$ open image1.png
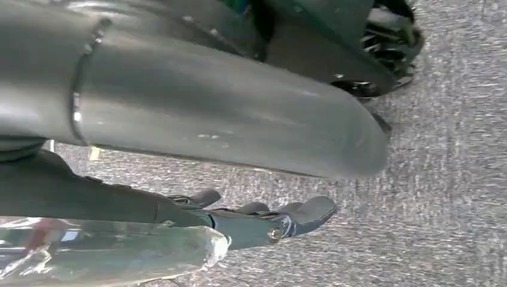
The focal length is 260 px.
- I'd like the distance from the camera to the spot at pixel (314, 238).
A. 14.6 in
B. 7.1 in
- A
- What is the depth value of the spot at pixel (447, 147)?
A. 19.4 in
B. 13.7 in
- B
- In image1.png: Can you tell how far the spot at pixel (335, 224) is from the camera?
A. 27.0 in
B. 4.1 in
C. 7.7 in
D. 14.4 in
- D
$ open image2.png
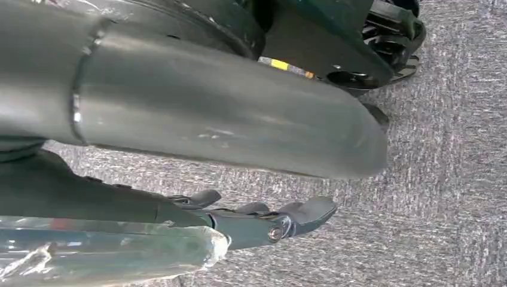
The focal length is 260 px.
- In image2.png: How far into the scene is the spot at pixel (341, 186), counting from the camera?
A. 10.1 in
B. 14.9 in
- B
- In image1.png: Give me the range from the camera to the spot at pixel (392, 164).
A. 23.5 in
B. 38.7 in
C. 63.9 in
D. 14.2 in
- D
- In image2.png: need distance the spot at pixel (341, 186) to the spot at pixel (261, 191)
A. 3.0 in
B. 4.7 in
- B
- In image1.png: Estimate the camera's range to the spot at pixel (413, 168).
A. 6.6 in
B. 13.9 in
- B
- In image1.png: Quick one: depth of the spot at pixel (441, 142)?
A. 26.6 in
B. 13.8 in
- B
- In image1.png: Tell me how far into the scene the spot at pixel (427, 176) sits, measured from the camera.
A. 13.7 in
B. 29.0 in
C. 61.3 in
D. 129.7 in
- A
